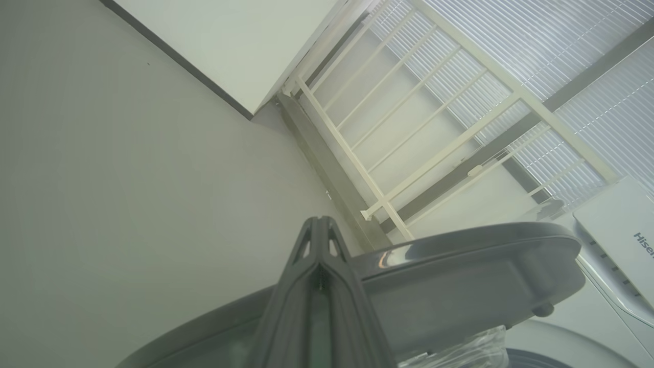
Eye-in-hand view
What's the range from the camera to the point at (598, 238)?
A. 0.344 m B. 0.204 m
A.
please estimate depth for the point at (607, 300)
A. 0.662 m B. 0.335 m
B.
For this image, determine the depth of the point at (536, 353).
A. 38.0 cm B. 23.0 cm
A.
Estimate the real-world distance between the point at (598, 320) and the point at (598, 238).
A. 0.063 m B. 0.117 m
B.
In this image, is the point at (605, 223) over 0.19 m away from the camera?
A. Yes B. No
A.
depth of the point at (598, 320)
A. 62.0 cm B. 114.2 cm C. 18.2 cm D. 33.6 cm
D.
